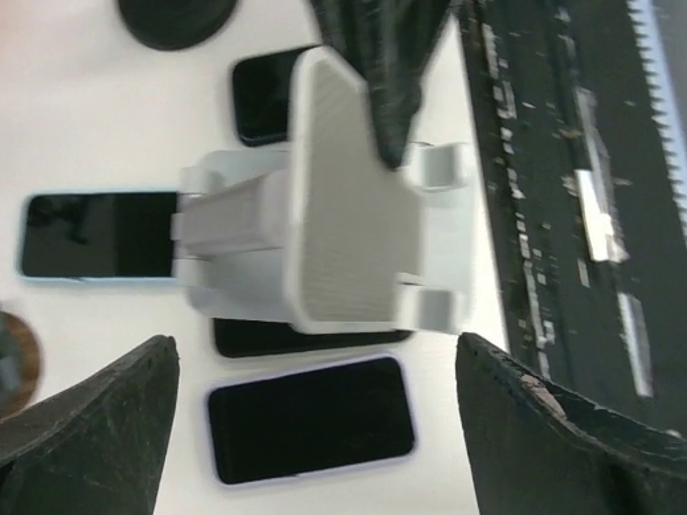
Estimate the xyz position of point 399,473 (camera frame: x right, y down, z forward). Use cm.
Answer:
(3.9, 15.1, 39.6)

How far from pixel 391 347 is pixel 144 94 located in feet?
0.96

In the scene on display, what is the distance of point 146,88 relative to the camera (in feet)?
1.58

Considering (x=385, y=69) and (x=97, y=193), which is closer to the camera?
(x=385, y=69)

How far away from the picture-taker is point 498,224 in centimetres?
43.2

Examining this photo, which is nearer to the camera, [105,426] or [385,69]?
[105,426]

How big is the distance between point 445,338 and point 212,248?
0.26 metres

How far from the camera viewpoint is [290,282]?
0.13 metres

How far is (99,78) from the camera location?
490 mm

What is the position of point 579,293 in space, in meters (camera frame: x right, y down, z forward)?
(0.168, 0.026, 0.413)

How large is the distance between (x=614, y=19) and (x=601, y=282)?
0.21 meters

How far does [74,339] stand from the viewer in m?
0.44

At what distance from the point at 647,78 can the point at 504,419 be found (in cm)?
42.3

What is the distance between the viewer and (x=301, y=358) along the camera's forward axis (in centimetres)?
41.5

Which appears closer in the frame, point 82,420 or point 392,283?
point 82,420

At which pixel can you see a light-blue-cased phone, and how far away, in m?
[99,236], 0.446 m

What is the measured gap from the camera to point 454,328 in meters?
0.20

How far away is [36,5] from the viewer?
51.3cm

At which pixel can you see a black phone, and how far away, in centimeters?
[309,417], 40.0 centimeters
